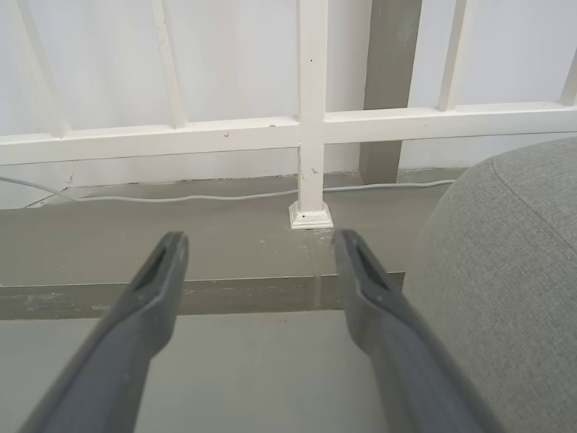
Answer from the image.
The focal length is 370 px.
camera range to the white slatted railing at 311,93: 53.4 centimeters
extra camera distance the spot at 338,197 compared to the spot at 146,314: 65.5 centimeters
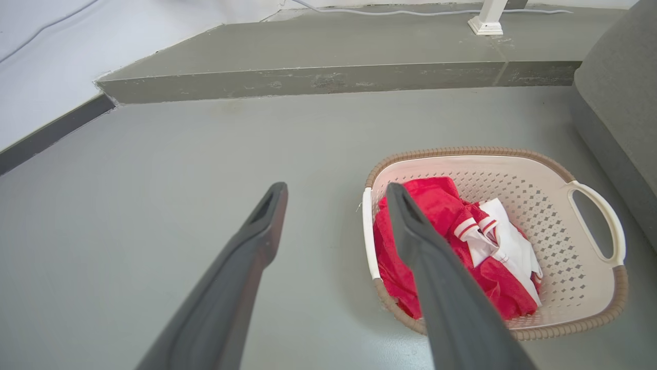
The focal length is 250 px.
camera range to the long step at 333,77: 60.9 centimeters
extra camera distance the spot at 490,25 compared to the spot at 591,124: 18.3 centimeters
